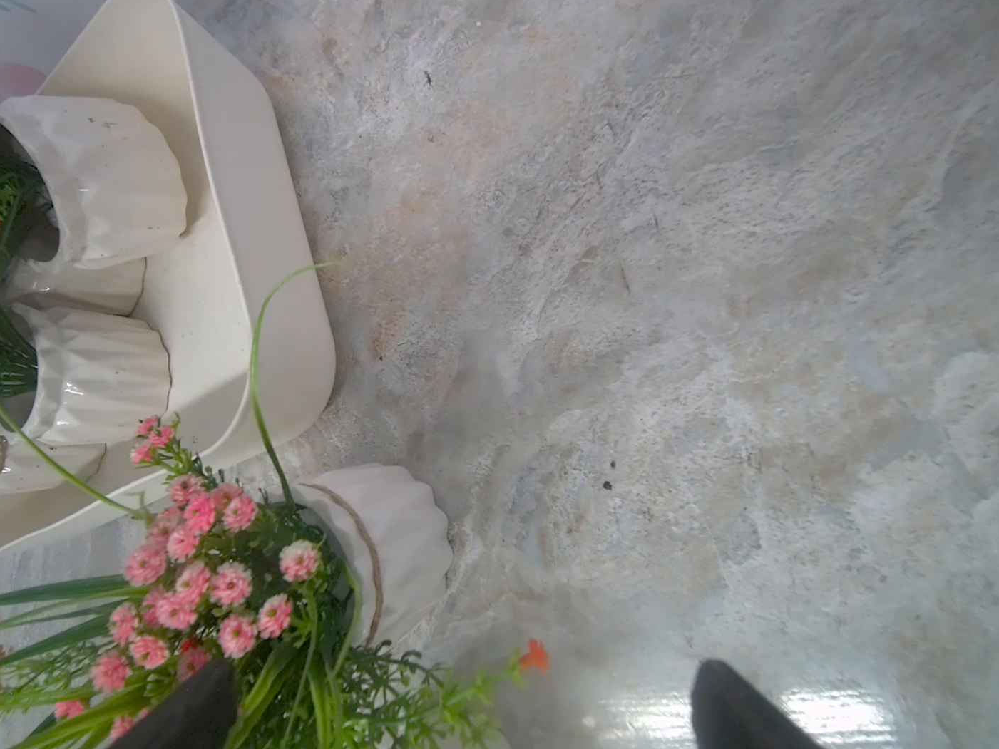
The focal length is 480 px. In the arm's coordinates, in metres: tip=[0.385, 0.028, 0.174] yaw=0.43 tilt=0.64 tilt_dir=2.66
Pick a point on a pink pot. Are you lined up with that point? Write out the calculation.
Pink pot: pixel (402, 533)
Going straight down, the gripper lands at: (611, 528)
Error right in the picture ≈ -0.095 m
Error up in the picture ≈ -0.001 m
Picture right, in the arm's axes = (cos(yaw), sin(yaw)) = (cos(0.43), sin(0.43)) = (0.909, 0.417)
Picture up, in the arm's axes = (-sin(yaw), cos(yaw)) = (-0.417, 0.909)
Move = error right * picture right + error up * picture up = -0.095 * (0.909, 0.417) + (-0.001) * (-0.417, 0.909) = (-0.086, -0.041) m
Target = tip + move = (0.385, 0.028) + (-0.086, -0.041) = (0.299, -0.013) m
Distance to move = sqrt((-0.086)^2 + (-0.041)^2) = 0.095 m
Lined up (within 0.02 m)? 0.095 >= 0.02, so no
